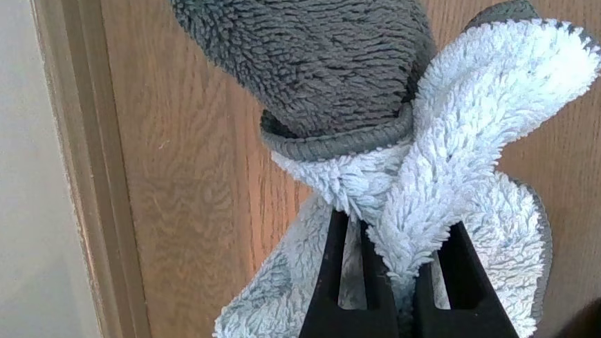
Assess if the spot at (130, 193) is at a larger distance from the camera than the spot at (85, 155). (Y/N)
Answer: Y.
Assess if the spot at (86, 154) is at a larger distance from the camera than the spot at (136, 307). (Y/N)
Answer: N.
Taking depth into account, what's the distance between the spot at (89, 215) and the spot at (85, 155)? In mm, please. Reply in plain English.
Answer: The distance from the spot at (89, 215) to the spot at (85, 155) is 61 millimeters.
